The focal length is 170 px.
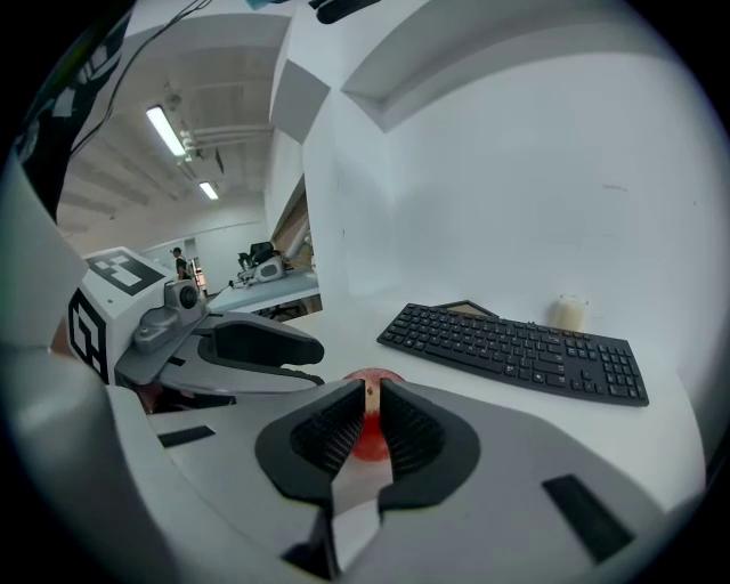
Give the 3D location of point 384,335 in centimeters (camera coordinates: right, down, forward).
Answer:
(3.1, 7.7, 30.4)

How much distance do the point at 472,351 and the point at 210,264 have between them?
6.49 m

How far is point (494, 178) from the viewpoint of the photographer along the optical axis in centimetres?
28.4

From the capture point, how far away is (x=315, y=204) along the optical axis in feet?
2.28

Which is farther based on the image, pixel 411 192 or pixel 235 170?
pixel 235 170

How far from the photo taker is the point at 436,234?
46.0 centimetres

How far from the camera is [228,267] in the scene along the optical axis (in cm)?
453.1

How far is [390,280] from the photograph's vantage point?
2.082 feet

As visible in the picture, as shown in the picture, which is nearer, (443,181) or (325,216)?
(443,181)

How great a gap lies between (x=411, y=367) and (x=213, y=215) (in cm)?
656.4

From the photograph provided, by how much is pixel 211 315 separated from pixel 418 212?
54.0cm

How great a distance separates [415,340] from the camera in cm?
28.2

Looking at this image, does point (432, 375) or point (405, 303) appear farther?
point (405, 303)

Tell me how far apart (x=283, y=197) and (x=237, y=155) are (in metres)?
2.69

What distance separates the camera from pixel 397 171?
19.74 inches

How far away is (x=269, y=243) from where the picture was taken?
2.66m

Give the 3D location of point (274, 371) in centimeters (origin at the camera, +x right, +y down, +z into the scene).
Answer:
(-6.3, 5.2, 10.2)

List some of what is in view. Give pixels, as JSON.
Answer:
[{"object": "apple", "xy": [368, 431]}]
